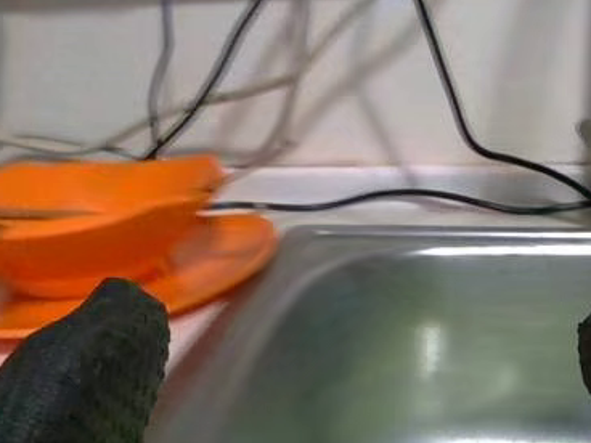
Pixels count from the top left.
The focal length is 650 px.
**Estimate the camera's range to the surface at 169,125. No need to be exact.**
569 millimeters

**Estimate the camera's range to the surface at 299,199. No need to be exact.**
558 millimeters

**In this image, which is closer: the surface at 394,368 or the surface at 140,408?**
the surface at 140,408

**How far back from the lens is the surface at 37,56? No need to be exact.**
602 millimeters

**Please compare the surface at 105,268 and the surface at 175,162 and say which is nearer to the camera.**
the surface at 105,268

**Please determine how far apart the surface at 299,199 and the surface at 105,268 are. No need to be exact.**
231 millimeters

